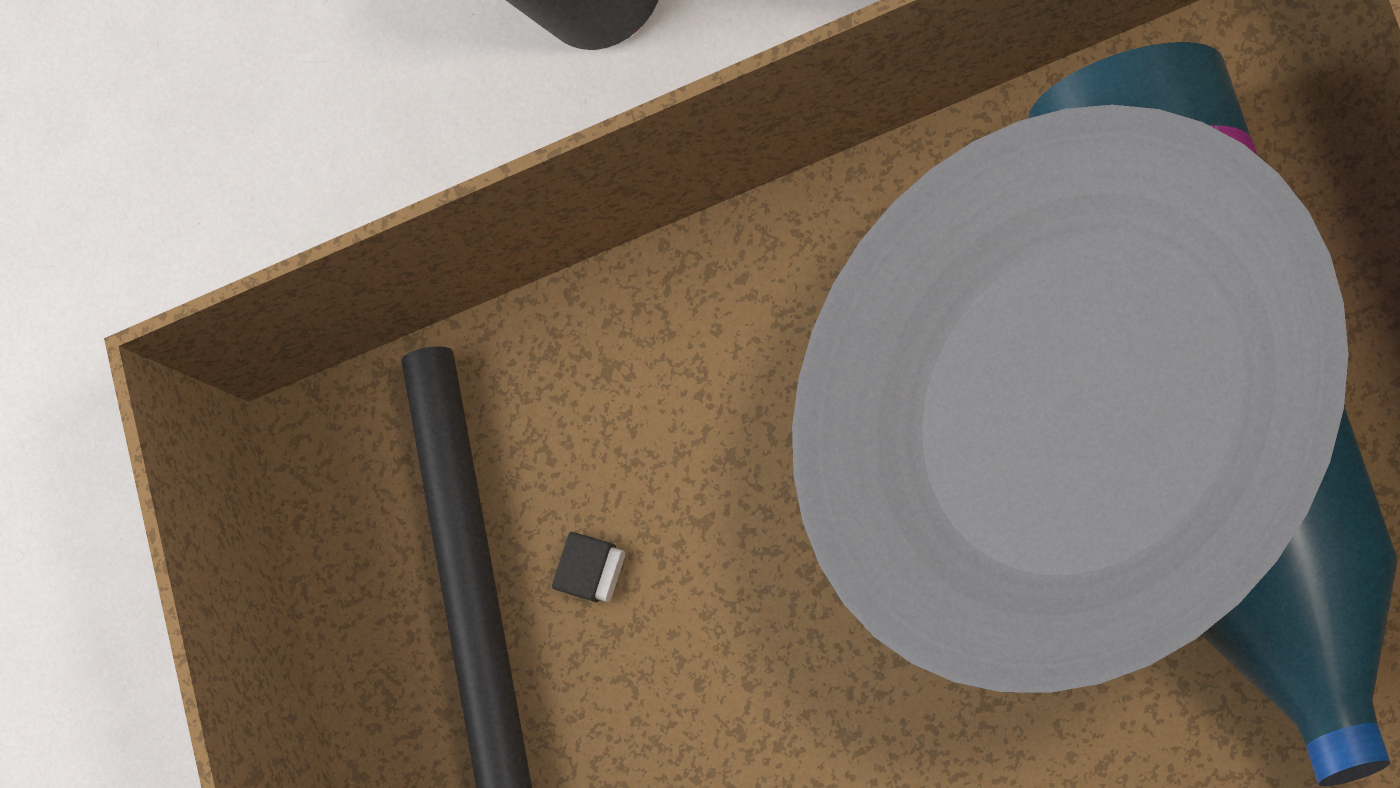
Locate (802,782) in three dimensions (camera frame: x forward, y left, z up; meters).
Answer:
(1.525, -0.045, -0.172)

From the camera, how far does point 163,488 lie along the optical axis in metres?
1.566

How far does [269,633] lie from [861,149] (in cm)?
35.6

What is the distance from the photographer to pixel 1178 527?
53.98 inches

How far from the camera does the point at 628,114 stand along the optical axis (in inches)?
59.04

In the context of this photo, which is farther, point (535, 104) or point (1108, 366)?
point (535, 104)

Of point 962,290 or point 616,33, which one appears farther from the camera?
point 616,33

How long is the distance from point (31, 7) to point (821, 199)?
0.467 metres

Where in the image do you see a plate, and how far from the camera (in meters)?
[1070, 399], 1.415 meters

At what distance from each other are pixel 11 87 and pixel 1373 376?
73.4cm

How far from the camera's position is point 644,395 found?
5.243 feet

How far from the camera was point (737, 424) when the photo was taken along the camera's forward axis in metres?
1.576

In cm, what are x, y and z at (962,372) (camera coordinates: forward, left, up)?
(144.7, -11.0, 0.9)

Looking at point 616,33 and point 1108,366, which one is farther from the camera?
point 616,33

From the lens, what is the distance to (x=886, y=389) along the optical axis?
1.458 metres

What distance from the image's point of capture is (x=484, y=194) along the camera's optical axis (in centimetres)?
152.7

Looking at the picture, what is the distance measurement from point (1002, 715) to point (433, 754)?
0.277 meters

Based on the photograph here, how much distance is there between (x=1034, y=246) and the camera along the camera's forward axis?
4.741ft
